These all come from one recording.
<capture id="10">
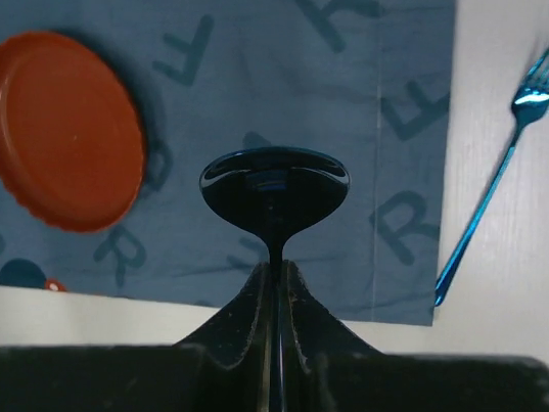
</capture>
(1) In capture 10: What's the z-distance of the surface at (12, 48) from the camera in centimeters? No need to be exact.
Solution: 35
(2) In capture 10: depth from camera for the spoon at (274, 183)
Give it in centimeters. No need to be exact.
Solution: 13
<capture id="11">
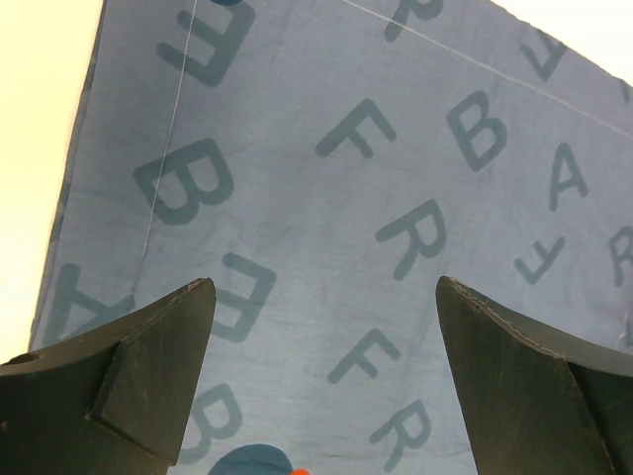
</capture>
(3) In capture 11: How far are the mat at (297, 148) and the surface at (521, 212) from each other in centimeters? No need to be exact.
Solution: 21
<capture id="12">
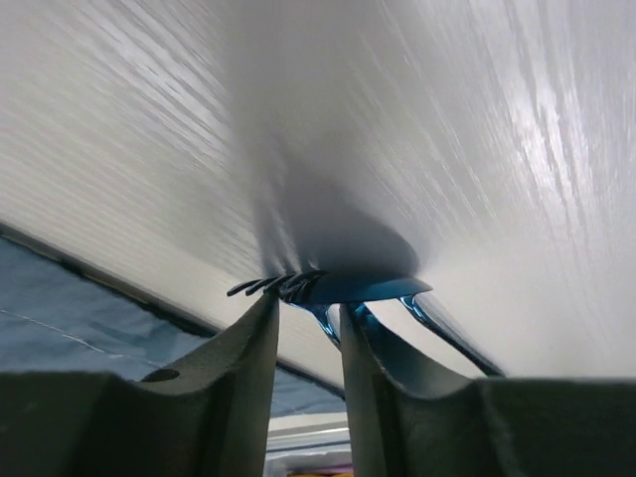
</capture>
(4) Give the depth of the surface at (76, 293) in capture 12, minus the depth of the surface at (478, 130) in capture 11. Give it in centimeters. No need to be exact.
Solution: -18
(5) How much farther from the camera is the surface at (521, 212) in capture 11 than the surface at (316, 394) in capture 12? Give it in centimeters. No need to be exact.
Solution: 8
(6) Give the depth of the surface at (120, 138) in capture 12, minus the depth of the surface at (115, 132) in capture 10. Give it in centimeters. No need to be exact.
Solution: -27
